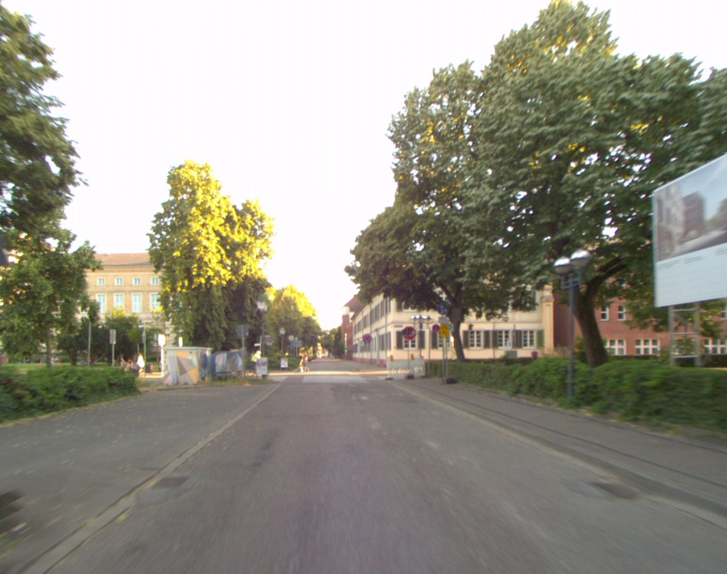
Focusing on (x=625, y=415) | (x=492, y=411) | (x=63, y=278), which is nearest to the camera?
(x=625, y=415)

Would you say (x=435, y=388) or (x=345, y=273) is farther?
(x=345, y=273)

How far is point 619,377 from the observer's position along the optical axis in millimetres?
10296

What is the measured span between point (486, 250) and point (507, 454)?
31.2ft

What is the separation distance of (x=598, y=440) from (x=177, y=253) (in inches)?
1640

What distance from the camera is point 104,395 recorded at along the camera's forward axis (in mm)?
13976

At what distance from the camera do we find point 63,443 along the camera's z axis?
7817mm

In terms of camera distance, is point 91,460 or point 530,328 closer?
point 91,460

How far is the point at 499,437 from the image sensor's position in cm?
946

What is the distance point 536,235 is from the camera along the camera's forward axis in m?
17.3

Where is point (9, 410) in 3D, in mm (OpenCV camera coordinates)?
(-7687, 2617, 9298)

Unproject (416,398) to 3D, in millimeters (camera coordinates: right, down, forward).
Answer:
(1877, 4139, 17293)

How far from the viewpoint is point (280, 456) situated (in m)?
7.42

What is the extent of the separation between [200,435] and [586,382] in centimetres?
902

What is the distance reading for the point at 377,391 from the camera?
20.3 metres

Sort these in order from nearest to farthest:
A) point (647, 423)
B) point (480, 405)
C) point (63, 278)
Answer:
point (647, 423)
point (480, 405)
point (63, 278)

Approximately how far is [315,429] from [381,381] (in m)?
16.6

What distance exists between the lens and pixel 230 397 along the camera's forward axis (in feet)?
55.7

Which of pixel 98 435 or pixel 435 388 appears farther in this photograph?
pixel 435 388

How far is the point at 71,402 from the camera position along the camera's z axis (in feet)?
38.9

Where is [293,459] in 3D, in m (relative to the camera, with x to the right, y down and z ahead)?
(-1.13, 2.73, 7.14)

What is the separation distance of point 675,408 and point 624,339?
128 ft

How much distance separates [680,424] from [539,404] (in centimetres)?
526
